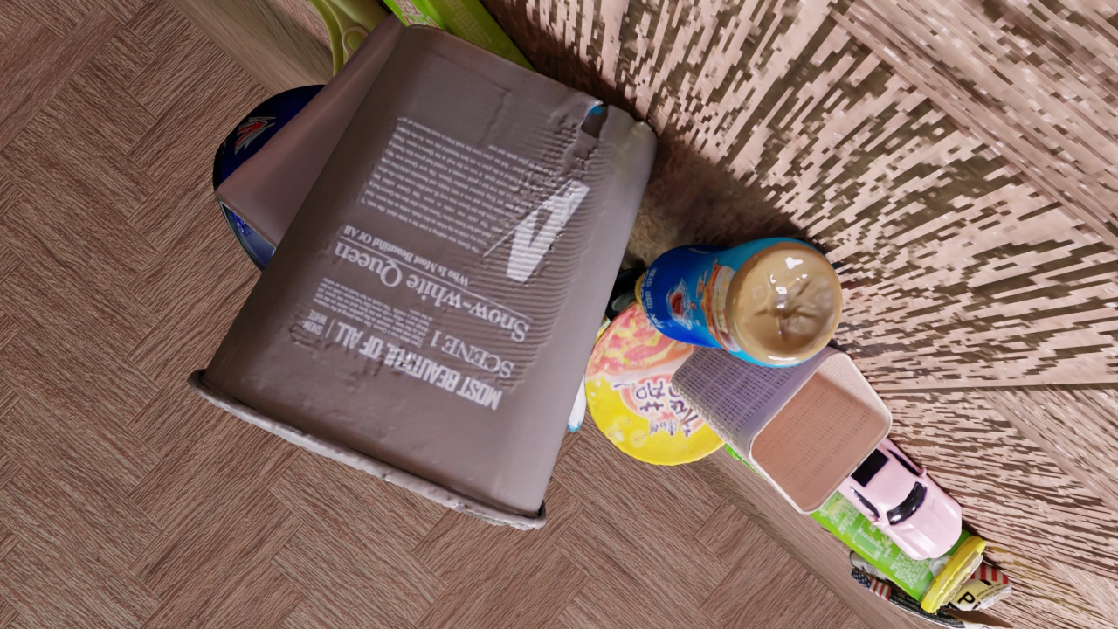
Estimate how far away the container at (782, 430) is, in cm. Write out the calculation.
Opposite edges: (696, 349), (839, 486)
True size ≈ 13.8 cm
Size in the image = √((839 - 696)² + (486 - 349)²) = 198 px
Focal length ≈ 800 px
Depth = focal length × true size / size in the image = 800 × 13.8 / 198 = 55.8 cm
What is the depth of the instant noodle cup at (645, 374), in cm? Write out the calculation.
Opposite edges: (632, 303), (681, 464)
True size ≈ 14.7 cm
Size in the image = √((681 - 632)² + (464 - 303)²) = 168 px
Depth = focal length × true size / size in the image = 800 × 14.7 / 168 = 70.0 cm
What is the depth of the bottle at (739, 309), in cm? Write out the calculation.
Opposite edges: (637, 296), (843, 298)
True size ≈ 12.6 cm
Size in the image = √((843 - 637)² + (298 - 296)²) = 206 px
Depth = focal length × true size / size in the image = 800 × 12.6 / 206 = 48.9 cm
